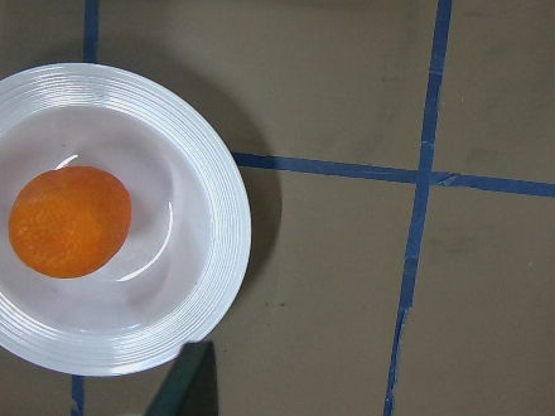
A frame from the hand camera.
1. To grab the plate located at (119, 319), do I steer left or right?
Left
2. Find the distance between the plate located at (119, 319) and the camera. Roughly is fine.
About 429 millimeters
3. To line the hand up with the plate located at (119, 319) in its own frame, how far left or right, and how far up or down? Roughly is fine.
179 millimeters left, 103 millimeters down
